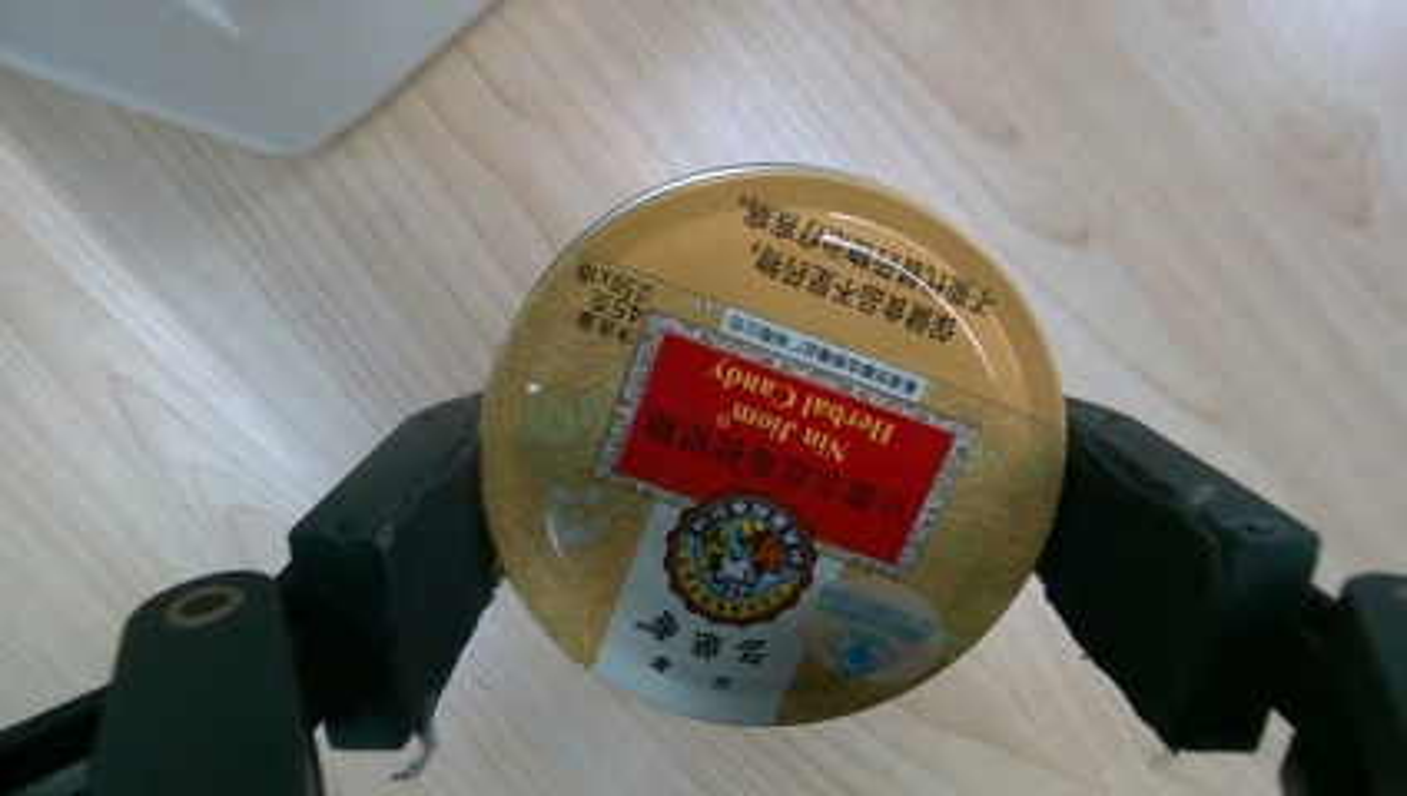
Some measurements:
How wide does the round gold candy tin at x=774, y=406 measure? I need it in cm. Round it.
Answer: 7 cm.
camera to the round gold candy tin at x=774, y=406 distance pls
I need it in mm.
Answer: 80 mm.
